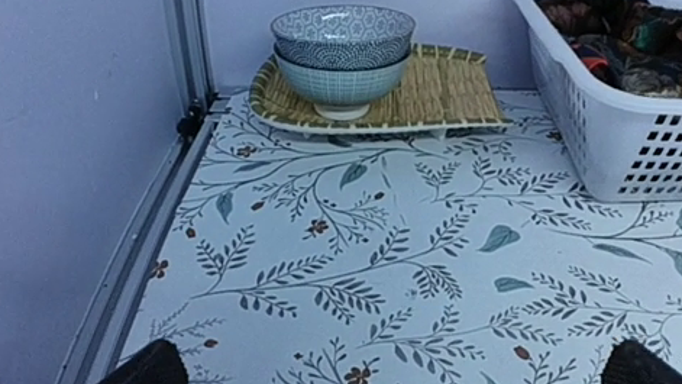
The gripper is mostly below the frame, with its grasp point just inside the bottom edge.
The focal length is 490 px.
Question: Which way must you shift to be aligned with the cloth at (645, 48): left or right? Answer in JSON.
Answer: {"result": "right"}

Question: find the forward offset of the cloth at (645, 48) from the fingertips along the tool axis
Measure in inches. Answer in JSON.
Answer: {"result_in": 11.9}

